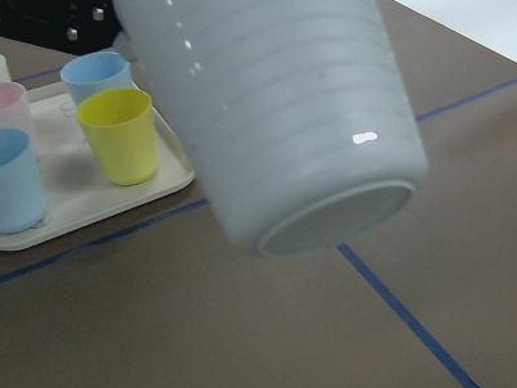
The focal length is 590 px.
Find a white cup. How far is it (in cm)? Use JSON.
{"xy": [252, 21], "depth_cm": 17.2}
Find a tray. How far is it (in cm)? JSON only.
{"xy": [84, 197], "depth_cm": 63.1}
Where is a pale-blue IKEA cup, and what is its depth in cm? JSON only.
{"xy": [100, 71], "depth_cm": 70.8}
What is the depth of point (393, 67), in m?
0.20
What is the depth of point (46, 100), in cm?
79.7
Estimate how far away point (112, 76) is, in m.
0.66
